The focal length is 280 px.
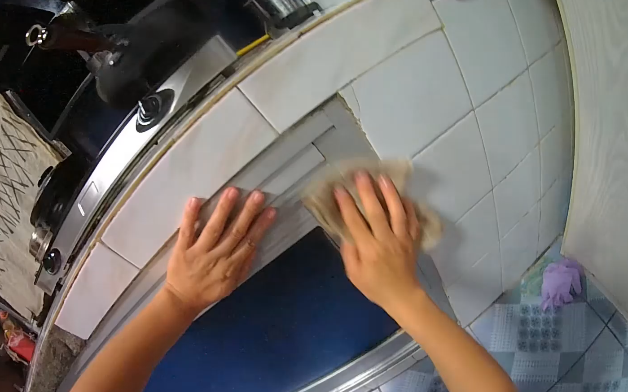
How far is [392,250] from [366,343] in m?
0.394

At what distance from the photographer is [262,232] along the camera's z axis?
30.6cm

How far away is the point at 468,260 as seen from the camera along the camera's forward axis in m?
0.468

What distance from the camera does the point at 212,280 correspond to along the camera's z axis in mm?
284

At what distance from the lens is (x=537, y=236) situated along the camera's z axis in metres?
0.547

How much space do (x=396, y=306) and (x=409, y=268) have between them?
4.8cm

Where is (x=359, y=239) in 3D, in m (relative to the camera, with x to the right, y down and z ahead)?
(0.052, 0.049, 0.310)

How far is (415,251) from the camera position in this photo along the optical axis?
0.323 metres

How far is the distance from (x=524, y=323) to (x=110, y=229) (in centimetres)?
89.6

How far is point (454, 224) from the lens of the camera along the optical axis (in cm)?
39.5

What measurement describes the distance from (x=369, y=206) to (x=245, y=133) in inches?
6.07

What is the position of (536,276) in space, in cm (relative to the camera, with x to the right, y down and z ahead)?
(63.0, 20.4, 56.6)

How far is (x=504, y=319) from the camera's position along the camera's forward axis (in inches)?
22.25

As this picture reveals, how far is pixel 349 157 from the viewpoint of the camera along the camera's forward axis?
0.989 ft

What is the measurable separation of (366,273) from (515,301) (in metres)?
0.593

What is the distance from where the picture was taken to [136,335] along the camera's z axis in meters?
0.218

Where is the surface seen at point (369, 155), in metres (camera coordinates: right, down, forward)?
(0.061, -0.045, 0.301)
